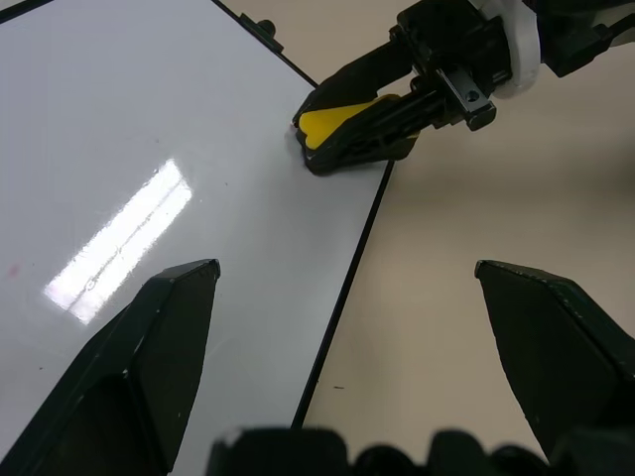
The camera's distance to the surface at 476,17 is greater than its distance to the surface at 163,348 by 106 mm.
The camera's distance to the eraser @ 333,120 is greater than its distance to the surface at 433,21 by 32 mm.
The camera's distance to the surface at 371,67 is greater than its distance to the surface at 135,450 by 145 mm.
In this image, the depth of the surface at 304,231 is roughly 199 mm.
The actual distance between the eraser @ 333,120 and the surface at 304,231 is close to 65 mm.
